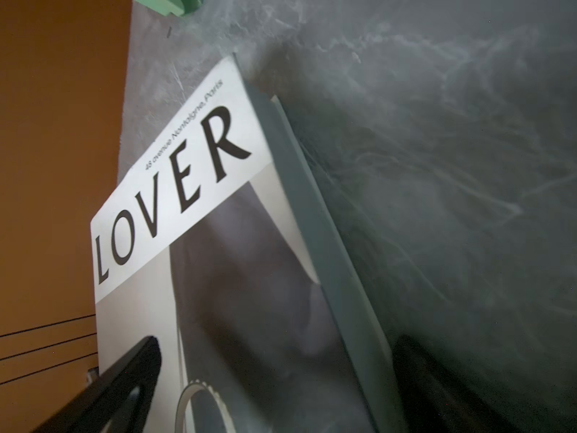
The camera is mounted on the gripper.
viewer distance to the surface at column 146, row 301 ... 0.153 metres
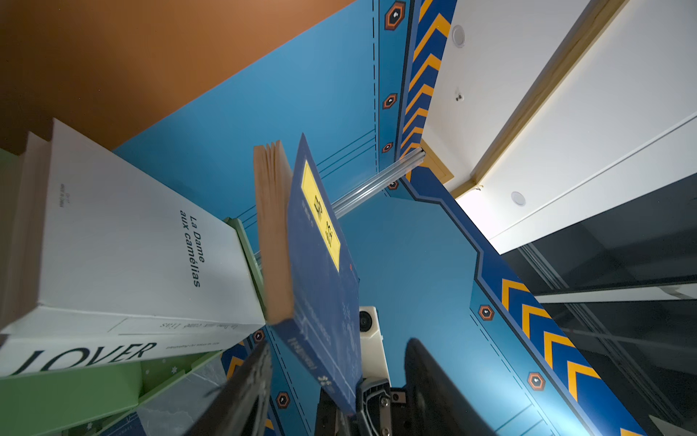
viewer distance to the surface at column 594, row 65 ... 1.187 metres
